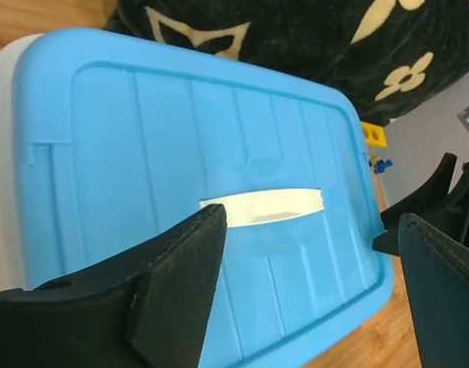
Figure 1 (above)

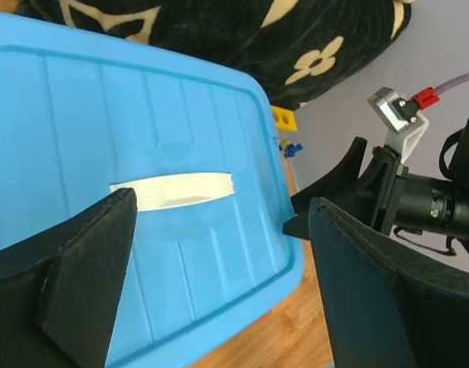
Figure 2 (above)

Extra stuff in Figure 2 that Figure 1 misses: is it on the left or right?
right
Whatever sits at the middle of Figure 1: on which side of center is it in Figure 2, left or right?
left
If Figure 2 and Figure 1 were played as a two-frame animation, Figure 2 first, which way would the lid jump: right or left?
right
